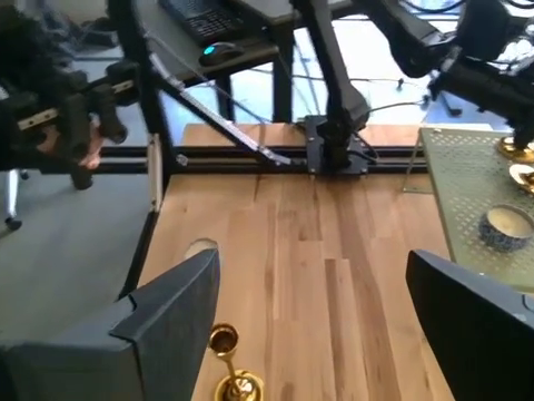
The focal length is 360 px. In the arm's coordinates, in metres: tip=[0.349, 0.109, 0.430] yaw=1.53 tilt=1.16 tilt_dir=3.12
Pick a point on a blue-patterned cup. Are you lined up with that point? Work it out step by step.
Blue-patterned cup: pixel (507, 226)
Spot straight below the gripper: below the picture
Error right in the picture: about 0.261 m
Error up in the picture: about 0.242 m
Picture right, in the arm's axes = (cos(yaw), sin(yaw)) = (cos(1.53), sin(1.53)) = (0.041, 0.999)
Picture up, in the arm's axes = (-sin(yaw), cos(yaw)) = (-0.999, 0.041)
Move = error right * picture right + error up * picture up = 0.261 * (0.041, 0.999) + 0.242 * (-0.999, 0.041) = (-0.231, 0.271) m
New position = tip + move = (0.349, 0.109) + (-0.231, 0.271) = (0.118, 0.380) m
Distance to move = sqrt((-0.231)^2 + 0.271^2) = 0.356 m
Lined up (within 0.02 m)? 0.356 >= 0.02, so no
